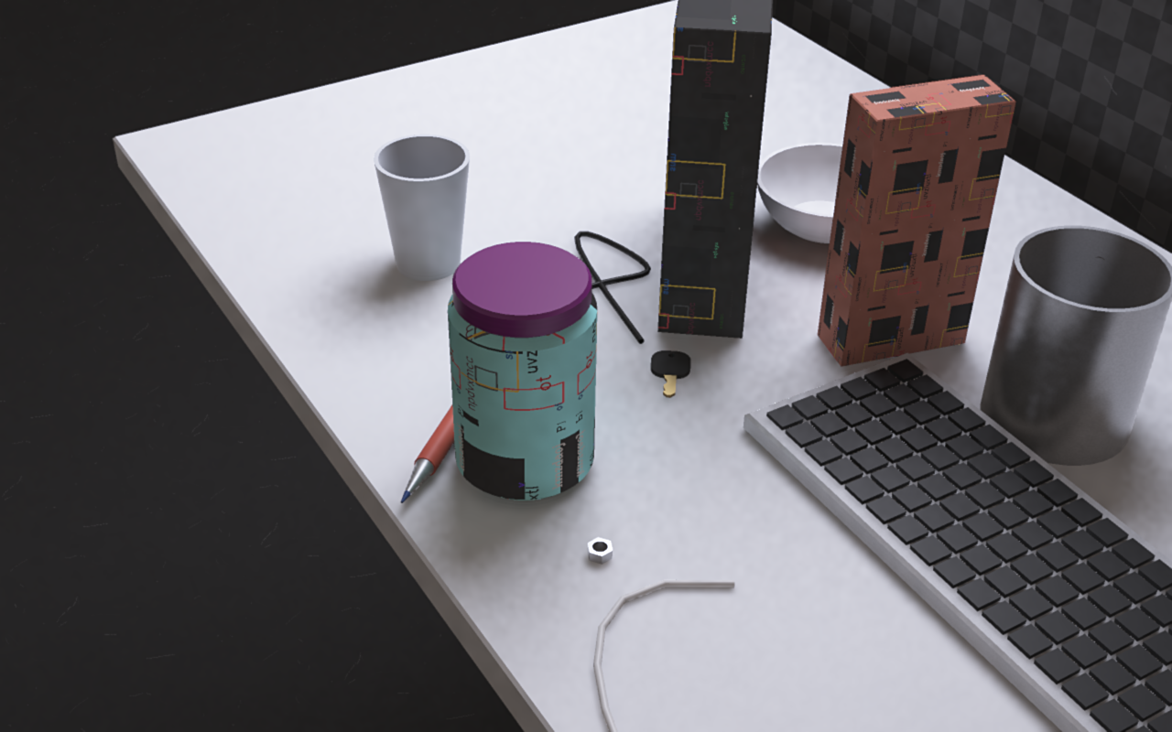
Question: Depth-wise, which is further back, the marker at 431,454 or the surface at 419,306?
Answer: The surface at 419,306, I'd say.

Question: Tell me the distance from the viewpoint to the surface at 721,312. Roughly is fine.
Answer: Somewhere near 973 mm.

Question: What is the true 3D distance from the key at 670,369 to the box at 712,163? Roughly is fine.
Answer: Approximately 137 mm.

Question: From this vantage point, how far off is the key at 670,369? Roughly is fine.
Answer: About 951 mm from the camera.

Question: 540 mm — is the surface at 822,192 closer than that to the camera? (Y/N)
Answer: N

Question: How much extra depth does the surface at 59,21 have over the surface at 701,306? Roughly is fine.
Answer: by 2101 mm

Question: please estimate depth for the box at 712,163
Roughly is fine.
Answer: Somewhere near 907 mm.

Question: Which is nearer to the camera, would you say: the surface at 653,684 or the surface at 982,315?
Answer: Closer: the surface at 653,684

